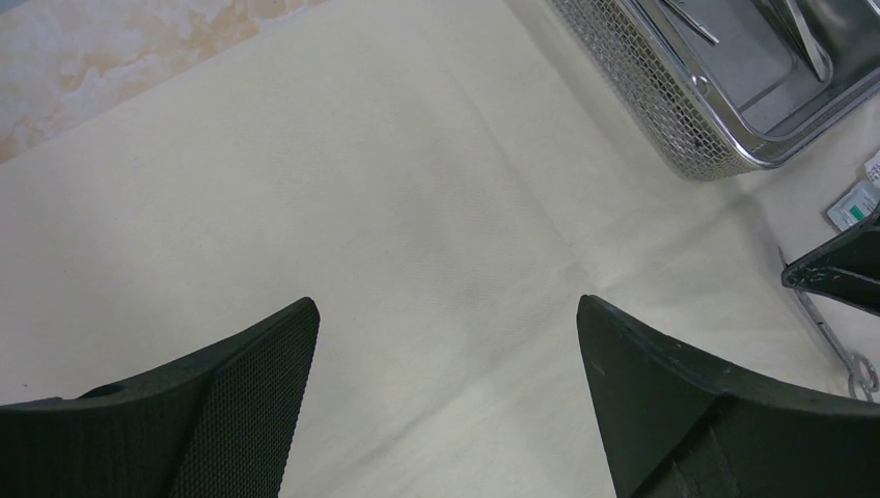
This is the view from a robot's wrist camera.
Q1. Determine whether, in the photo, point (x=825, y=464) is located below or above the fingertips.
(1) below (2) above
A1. 1

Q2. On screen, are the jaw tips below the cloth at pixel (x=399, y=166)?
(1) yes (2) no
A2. 1

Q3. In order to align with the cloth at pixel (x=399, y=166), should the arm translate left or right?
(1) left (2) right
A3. 1

